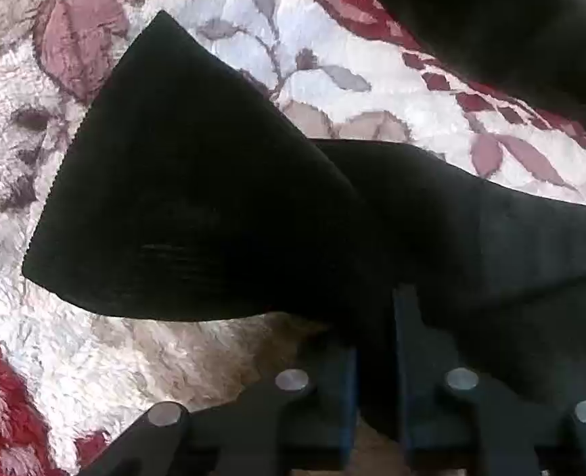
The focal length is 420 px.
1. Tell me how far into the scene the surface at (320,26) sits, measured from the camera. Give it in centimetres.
The z-distance from the camera to the surface at (320,26) is 26 centimetres.
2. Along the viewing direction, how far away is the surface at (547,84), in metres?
The estimated depth of the surface at (547,84) from the camera is 0.26 metres.
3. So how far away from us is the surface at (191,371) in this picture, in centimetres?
Looking through the camera, the surface at (191,371) is about 15 centimetres away.
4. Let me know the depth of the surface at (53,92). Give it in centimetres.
Measured from the camera, the surface at (53,92) is 16 centimetres away.
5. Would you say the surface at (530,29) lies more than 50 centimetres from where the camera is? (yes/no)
No
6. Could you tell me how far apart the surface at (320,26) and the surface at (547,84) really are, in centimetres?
The surface at (320,26) and the surface at (547,84) are 18 centimetres apart.
